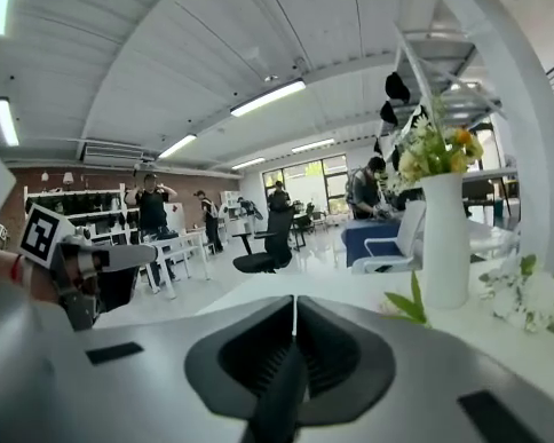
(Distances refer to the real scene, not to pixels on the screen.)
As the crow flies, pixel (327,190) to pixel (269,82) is 3.2 meters.
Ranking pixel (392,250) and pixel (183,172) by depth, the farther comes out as pixel (183,172).
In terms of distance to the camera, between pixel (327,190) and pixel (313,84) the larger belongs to pixel (327,190).
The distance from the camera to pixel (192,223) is 4.9 meters.
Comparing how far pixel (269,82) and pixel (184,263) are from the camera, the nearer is pixel (269,82).
